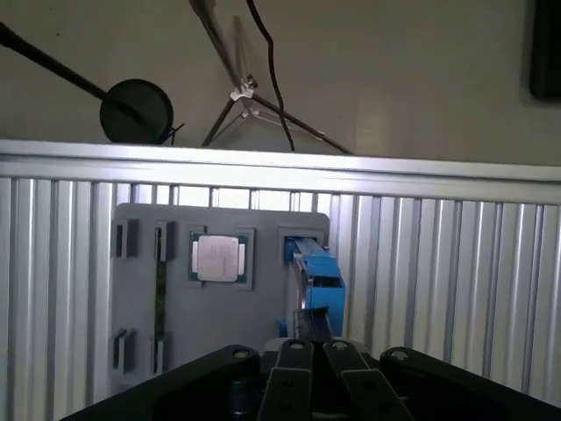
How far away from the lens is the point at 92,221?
13.37 inches

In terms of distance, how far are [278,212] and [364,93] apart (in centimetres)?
93.7

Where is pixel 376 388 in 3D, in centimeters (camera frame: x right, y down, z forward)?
(2.5, 4.5, 8.9)

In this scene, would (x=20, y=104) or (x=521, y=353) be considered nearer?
(x=521, y=353)

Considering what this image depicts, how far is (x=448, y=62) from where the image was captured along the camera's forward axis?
113.7 centimetres

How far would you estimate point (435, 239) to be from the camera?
341 millimetres

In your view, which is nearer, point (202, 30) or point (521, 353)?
point (521, 353)

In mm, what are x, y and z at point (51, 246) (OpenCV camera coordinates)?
(-226, 30, 339)

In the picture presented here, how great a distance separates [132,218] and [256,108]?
31.44 inches

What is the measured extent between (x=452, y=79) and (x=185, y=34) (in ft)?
2.927

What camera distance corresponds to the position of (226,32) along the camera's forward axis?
1.133m

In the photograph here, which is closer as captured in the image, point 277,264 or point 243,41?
point 277,264

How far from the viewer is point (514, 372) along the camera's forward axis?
13.33 inches

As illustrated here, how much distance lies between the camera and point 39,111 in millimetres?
1137

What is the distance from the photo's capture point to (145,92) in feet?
3.555

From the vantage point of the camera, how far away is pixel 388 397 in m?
0.085

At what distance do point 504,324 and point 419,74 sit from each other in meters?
1.008
